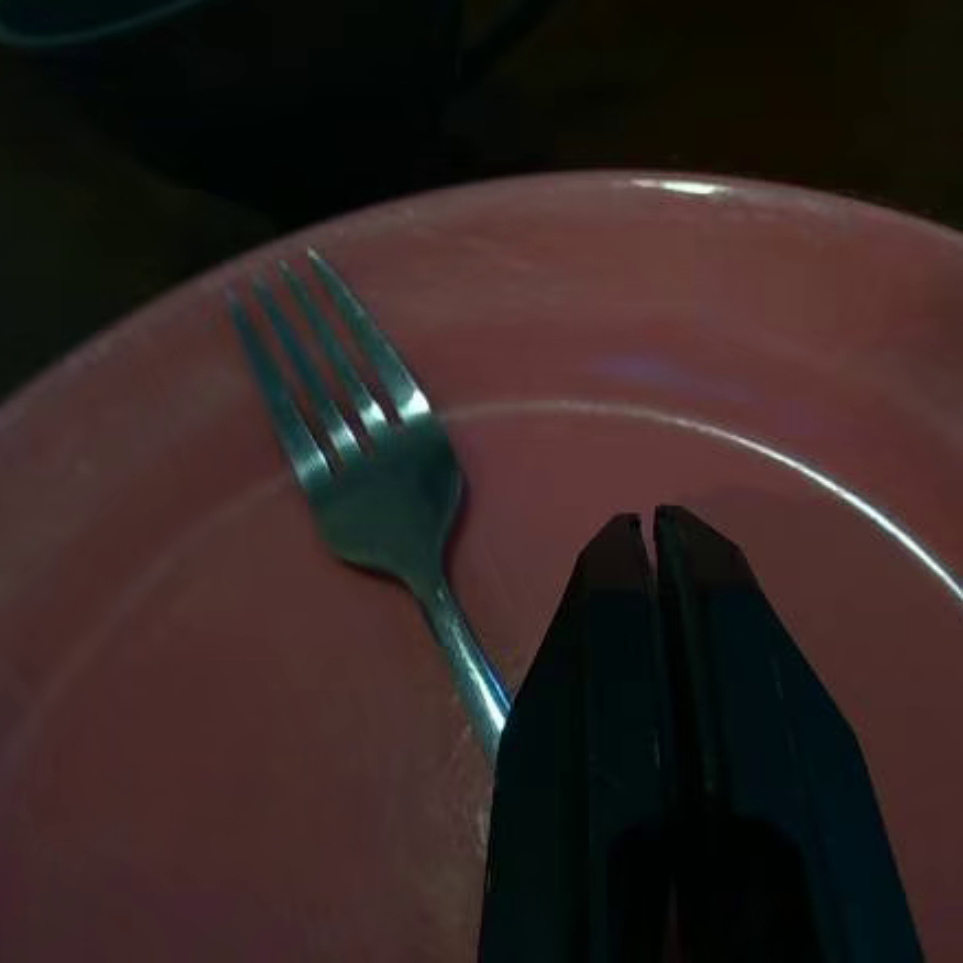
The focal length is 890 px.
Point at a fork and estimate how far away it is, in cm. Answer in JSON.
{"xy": [381, 491], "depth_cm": 13.2}
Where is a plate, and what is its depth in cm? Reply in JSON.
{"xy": [155, 733], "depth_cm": 12.0}
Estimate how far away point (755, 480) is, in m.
0.13
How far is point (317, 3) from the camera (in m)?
0.15
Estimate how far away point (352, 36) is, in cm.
15.5
